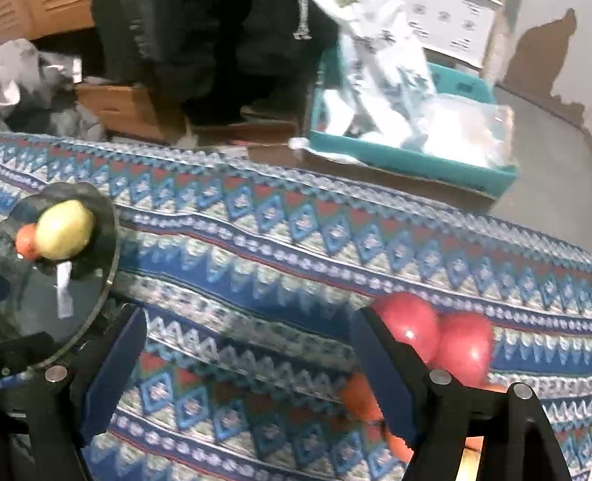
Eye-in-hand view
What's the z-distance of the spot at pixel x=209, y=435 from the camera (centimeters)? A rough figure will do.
23 centimeters.

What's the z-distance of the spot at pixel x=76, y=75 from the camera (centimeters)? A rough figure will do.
72 centimeters.

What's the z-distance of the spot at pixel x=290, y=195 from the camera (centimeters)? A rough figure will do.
34 centimeters.

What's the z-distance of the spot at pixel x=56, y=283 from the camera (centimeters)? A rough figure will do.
30 centimeters.

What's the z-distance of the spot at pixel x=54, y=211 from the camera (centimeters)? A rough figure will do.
28 centimeters.

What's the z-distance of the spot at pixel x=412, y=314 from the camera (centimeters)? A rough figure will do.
24 centimeters.

